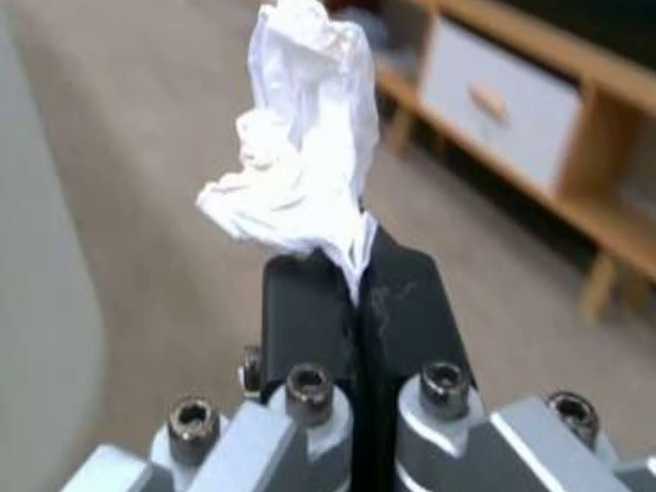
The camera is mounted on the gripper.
1. For this image, determine the depth of the surface at (39, 19). Measure in feet. Answer in JSON.
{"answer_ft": 6.3}
2. What is the depth value of the surface at (637, 174) (feet)? Answer in JSON.
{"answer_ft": 5.0}
3. Distance from the surface at (232, 29) to the surface at (126, 137) (feet)? Answer in JSON.
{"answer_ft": 3.8}
4. closest to cam between the surface at (126, 137) and the surface at (232, 29)? Answer in JSON.
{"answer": "surface at (126, 137)"}
5. i need the depth for the surface at (485, 259)
Measure in feet. Answer in JSON.
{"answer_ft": 4.9}
6. Find the real distance, not the image one, between the surface at (454, 117) and the surface at (485, 259). Measure in feet. Answer in JSON.
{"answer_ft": 1.1}
7. Tell me how far into the scene the surface at (454, 117) sits, measured from the camera. Measure in feet. Answer in JSON.
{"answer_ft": 5.4}
